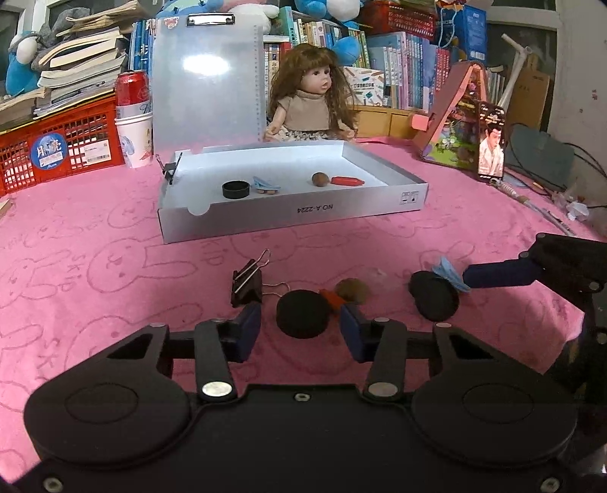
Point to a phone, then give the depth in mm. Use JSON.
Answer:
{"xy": [491, 142], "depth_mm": 460}

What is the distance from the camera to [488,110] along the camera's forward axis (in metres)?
0.441

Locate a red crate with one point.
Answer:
[57,140]

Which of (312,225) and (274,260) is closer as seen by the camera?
(274,260)

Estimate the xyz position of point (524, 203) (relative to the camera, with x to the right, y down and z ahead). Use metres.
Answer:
(0.404, -0.065, 0.394)

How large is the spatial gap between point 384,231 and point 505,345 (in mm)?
166

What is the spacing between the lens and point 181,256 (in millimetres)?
229

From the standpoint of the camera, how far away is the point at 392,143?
0.671m

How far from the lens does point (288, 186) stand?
366mm

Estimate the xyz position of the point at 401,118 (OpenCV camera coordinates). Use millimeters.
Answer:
(263, -319, 669)

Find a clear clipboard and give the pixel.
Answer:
[207,83]

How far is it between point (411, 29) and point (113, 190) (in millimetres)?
821

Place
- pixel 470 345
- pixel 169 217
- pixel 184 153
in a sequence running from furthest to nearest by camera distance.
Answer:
pixel 184 153, pixel 169 217, pixel 470 345

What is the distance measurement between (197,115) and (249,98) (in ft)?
0.349

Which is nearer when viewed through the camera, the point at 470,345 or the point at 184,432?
the point at 184,432

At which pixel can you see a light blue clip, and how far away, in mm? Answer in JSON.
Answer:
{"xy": [449, 274], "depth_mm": 209}

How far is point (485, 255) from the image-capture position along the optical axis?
256 mm

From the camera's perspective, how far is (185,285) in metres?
0.199

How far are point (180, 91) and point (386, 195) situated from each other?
43.1 cm

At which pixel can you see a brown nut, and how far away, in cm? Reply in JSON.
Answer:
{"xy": [353, 290], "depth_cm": 18.7}

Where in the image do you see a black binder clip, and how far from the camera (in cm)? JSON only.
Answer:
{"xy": [247, 286], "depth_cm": 19.0}

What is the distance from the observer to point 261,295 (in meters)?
0.196

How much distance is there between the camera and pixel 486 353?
0.067 metres
